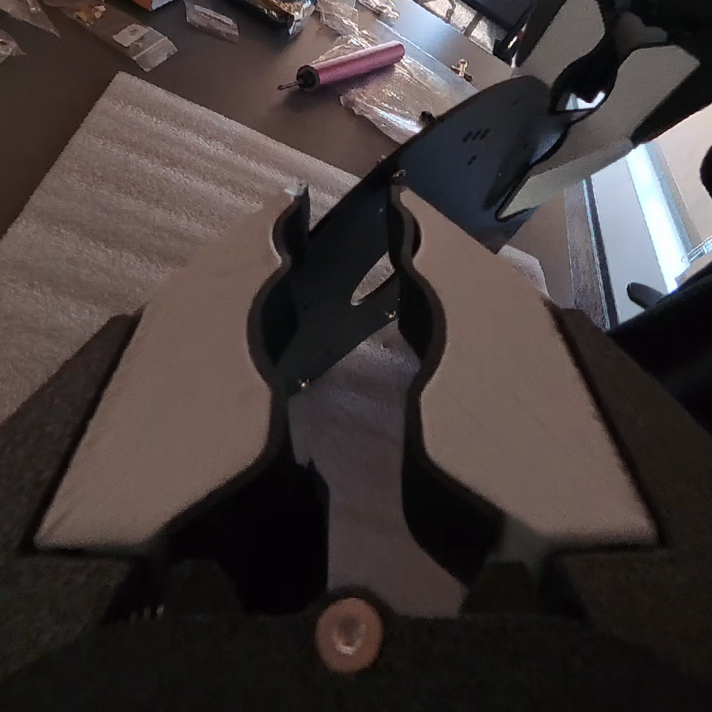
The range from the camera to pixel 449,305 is 9.6 cm.
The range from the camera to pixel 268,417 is 7.9 cm.
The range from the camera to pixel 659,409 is 8.0 cm.
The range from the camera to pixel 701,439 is 7.7 cm.
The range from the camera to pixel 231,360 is 8.7 cm.
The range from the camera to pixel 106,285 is 24.6 cm.
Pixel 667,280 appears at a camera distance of 252.7 cm.
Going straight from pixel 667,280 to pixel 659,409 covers 279.0 cm.
